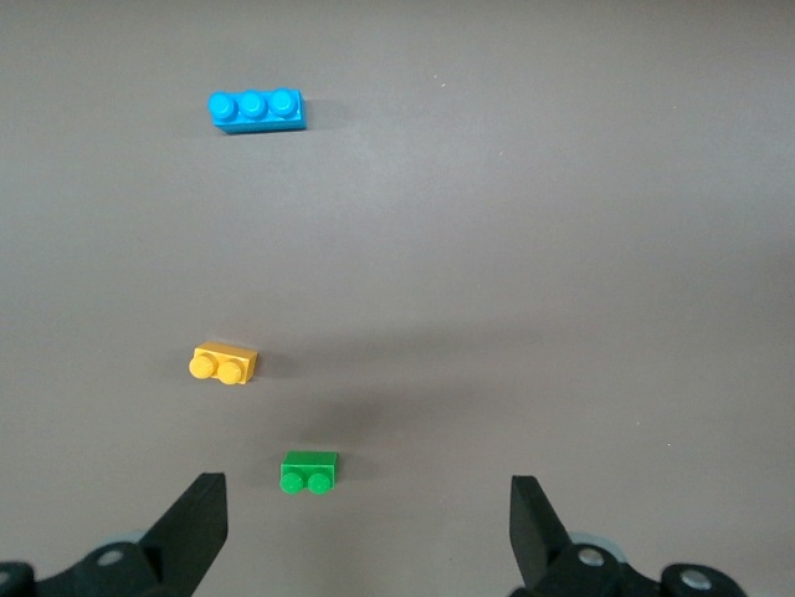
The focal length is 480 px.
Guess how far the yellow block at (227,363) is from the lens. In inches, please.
21.1 inches
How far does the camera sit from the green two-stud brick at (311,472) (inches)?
22.4 inches
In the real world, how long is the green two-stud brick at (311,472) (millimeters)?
64 millimeters
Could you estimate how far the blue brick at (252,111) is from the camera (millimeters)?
502 millimeters
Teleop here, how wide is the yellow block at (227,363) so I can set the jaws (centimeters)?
6.8 centimeters
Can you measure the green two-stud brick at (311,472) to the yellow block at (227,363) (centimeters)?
16.1 centimeters
